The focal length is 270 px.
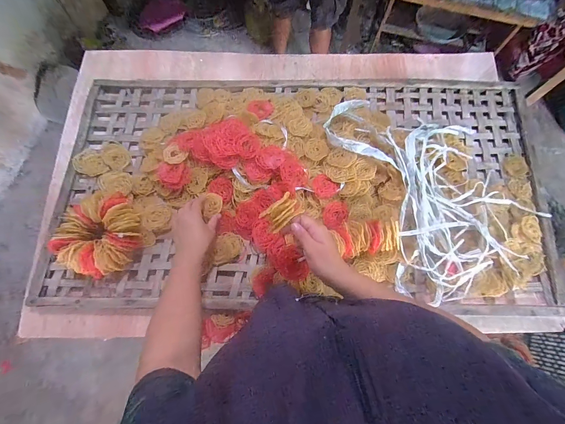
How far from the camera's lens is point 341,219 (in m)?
0.618

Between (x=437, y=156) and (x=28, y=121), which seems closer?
(x=437, y=156)

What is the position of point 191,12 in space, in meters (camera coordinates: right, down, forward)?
(-0.530, -1.161, 1.581)

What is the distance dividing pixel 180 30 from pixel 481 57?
5.160ft

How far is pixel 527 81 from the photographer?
54.91 inches

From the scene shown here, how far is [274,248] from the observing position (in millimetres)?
597

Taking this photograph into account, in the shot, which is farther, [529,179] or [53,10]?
[53,10]

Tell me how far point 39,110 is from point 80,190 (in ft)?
3.635

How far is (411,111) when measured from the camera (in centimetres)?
72.3

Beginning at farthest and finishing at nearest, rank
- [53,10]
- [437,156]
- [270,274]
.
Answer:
[53,10], [437,156], [270,274]

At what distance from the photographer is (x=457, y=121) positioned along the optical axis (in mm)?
715

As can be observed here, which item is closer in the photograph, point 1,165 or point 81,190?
point 81,190

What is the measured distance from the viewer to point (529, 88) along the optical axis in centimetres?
142.2

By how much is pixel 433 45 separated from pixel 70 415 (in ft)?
8.695

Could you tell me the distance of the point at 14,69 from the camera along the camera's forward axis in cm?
121.6

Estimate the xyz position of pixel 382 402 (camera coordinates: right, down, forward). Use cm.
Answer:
(8.9, 16.8, 23.9)

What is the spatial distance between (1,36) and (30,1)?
214 millimetres

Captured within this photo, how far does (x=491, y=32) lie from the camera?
4.439ft

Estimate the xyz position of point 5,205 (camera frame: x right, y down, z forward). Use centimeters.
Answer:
(-137.8, -3.1, 134.6)

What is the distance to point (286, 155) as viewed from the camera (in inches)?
24.88

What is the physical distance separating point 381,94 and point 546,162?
46.90 inches

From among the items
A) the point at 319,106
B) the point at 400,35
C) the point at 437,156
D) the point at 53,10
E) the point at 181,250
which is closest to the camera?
the point at 181,250

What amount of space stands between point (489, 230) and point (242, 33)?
1.591m
